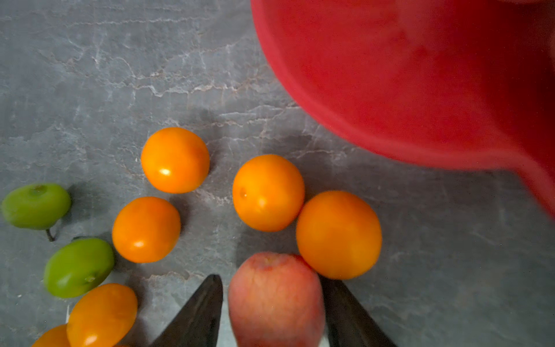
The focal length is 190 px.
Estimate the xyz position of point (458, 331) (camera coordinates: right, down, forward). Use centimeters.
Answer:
(8.0, 6.3, 8.3)

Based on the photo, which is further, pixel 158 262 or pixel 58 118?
pixel 58 118

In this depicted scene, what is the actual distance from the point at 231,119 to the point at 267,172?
51 millimetres

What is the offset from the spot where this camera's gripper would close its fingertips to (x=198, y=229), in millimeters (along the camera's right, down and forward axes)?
(-45, -19, 23)

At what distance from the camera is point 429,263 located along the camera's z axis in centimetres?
8.6

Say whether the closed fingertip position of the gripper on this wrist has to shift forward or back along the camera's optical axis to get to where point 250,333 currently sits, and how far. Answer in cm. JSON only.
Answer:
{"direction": "back", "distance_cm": 2.5}

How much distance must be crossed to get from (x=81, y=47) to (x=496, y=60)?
0.249 meters

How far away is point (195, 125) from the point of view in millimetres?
120

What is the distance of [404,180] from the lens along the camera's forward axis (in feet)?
0.293

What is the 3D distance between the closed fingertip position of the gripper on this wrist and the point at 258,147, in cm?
6.6

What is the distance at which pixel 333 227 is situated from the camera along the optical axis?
0.232 ft

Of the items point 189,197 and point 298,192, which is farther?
point 189,197

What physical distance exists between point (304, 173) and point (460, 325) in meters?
0.089

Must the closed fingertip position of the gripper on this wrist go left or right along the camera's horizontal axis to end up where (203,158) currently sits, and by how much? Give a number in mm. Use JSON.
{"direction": "left", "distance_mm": 36}

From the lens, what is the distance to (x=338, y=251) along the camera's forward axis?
0.070 meters

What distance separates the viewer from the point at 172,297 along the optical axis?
12.2 centimetres

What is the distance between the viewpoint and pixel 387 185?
0.091 m

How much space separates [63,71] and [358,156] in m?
0.225

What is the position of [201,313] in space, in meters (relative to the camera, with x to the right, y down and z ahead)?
(-0.026, 0.048, 0.071)

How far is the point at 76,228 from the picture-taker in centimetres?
14.6

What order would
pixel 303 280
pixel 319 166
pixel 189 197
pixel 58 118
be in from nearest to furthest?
pixel 303 280, pixel 319 166, pixel 189 197, pixel 58 118

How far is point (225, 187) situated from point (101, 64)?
130 mm

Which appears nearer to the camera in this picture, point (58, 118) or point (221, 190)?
point (221, 190)

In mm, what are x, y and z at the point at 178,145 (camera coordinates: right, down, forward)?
(-44, -12, 93)

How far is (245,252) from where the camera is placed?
0.110 metres

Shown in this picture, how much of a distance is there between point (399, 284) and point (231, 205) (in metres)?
0.090

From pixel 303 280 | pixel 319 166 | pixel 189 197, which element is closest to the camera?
pixel 303 280
